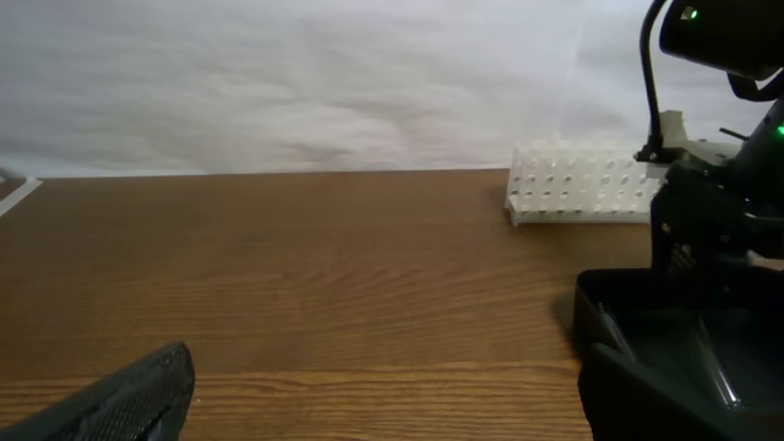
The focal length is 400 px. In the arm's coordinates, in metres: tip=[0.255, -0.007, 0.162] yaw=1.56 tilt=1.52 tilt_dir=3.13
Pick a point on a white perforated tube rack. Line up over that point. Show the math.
White perforated tube rack: pixel (583, 184)
Where the gripper would land: below the image
Gap right in the image ≈ 0.220 m
Gap up in the image ≈ 0.362 m
Image right, in the arm's axes = (cos(yaw), sin(yaw)) = (cos(1.56), sin(1.56)) = (0.011, 1.000)
Image up, in the arm's axes = (-sin(yaw), cos(yaw)) = (-1.000, 0.011)
Move = gap right * image right + gap up * image up = 0.220 * (0.011, 1.000) + 0.362 * (-1.000, 0.011) = (-0.360, 0.224) m
New position = tip + move = (0.255, -0.007) + (-0.360, 0.224) = (-0.105, 0.217) m
Length of the move = sqrt((-0.360)^2 + 0.224^2) = 0.424 m
Lined up already (within 0.02 m)? 0.424 >= 0.02, so no
